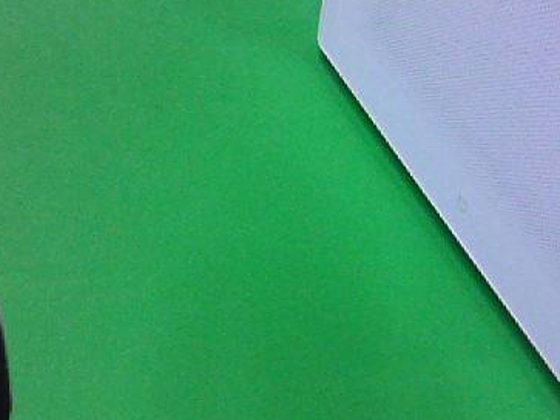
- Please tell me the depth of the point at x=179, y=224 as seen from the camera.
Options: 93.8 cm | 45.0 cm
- 45.0 cm
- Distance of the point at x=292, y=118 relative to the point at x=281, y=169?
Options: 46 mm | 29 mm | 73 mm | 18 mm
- 46 mm
